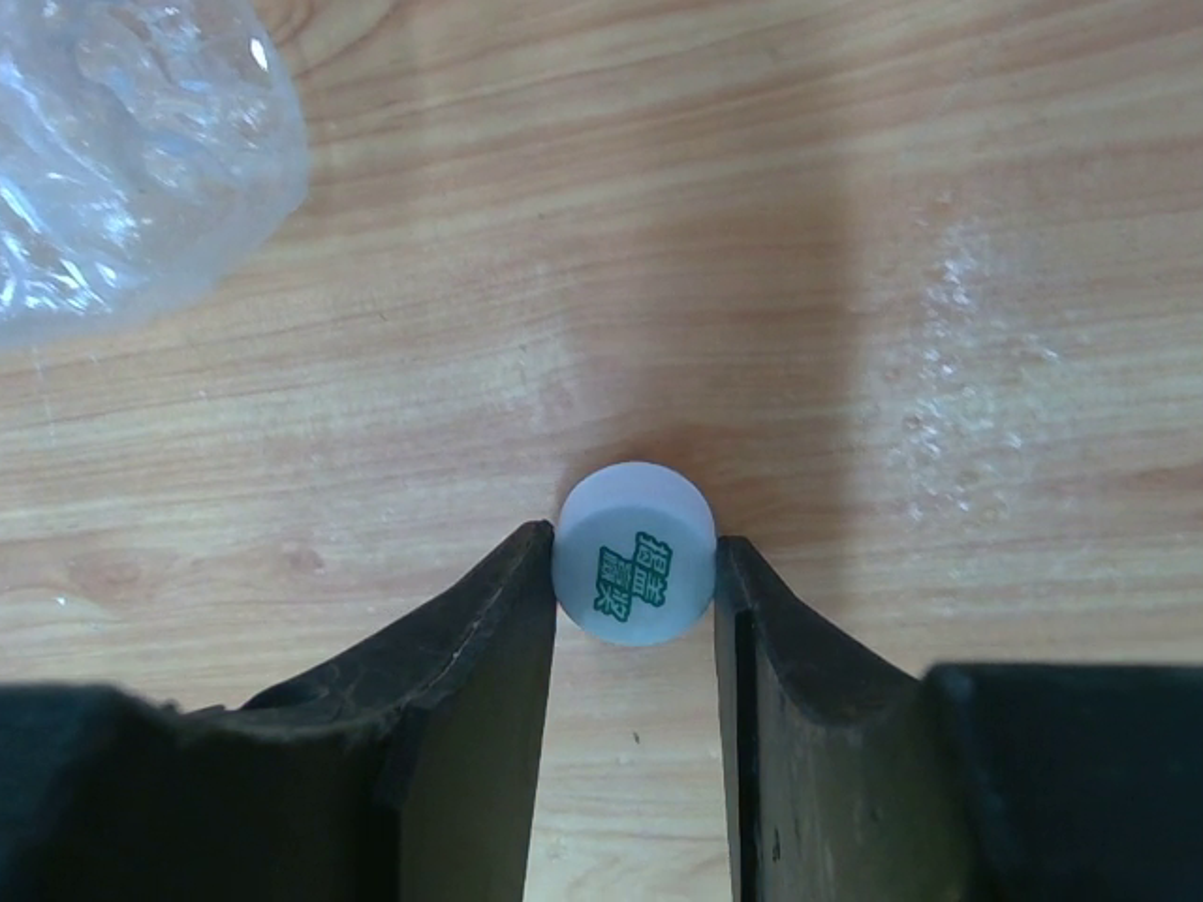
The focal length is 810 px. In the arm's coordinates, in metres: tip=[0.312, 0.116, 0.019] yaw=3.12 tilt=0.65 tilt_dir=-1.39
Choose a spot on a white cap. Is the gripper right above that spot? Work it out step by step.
White cap: pixel (632, 544)
Going straight down, the gripper lands at: (634, 543)
Offset right in the image ≈ 0.003 m
Offset up in the image ≈ 0.006 m
Image right, in the arm's axes = (cos(yaw), sin(yaw)) = (cos(3.12), sin(3.12)) = (-1.000, 0.022)
Image up, in the arm's axes = (-sin(yaw), cos(yaw)) = (-0.022, -1.000)
Move = offset right × image right + offset up × image up = 0.003 × (-1.000, 0.022) + 0.006 × (-0.022, -1.000) = (-0.003, -0.006) m
Target = tip + move = (0.312, 0.116) + (-0.003, -0.006) = (0.309, 0.110) m
Distance to move = √((-0.003)² + (-0.006)²) = 0.007 m
Lined up (within 0.02 m)? 0.007 < 0.02, so yes
